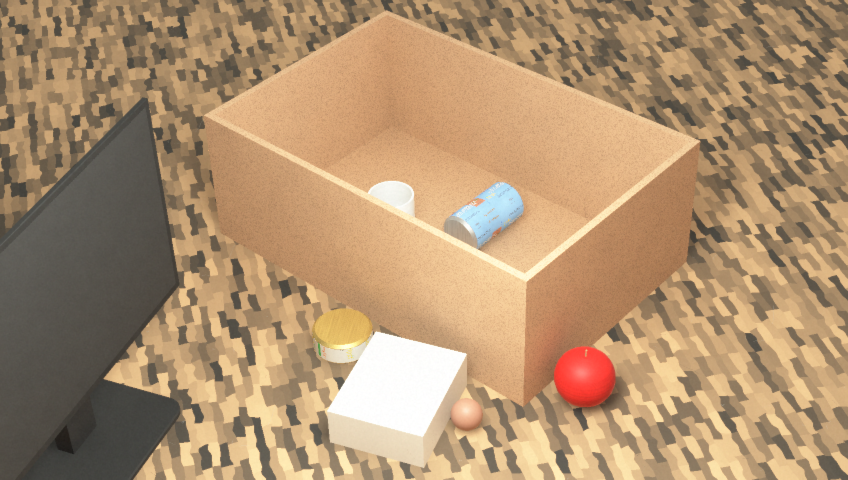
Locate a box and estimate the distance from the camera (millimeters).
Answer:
(398, 399), 1850 millimeters

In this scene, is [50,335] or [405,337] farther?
[405,337]

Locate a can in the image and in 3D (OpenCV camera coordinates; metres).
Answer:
[341,335], at (-0.115, 0.133, 1.986)

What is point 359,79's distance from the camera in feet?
7.640

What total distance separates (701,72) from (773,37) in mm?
192

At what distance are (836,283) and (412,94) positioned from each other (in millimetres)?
749

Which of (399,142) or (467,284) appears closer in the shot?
(467,284)

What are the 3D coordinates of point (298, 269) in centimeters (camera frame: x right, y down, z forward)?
(-18.8, 4.4, 213.0)

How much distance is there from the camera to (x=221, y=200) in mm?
2182

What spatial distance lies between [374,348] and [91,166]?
0.457 m

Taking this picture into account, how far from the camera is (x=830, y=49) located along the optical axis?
8.593 feet

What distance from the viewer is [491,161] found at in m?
2.320

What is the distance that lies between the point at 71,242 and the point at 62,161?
71.3 centimetres

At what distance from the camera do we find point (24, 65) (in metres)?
2.645

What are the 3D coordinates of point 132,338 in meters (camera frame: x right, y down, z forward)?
(-0.392, 0.133, 1.916)

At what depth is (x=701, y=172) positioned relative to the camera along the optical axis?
2328mm

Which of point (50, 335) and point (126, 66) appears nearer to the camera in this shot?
point (50, 335)

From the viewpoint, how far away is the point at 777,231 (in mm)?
2201

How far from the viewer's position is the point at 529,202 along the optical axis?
7.448ft
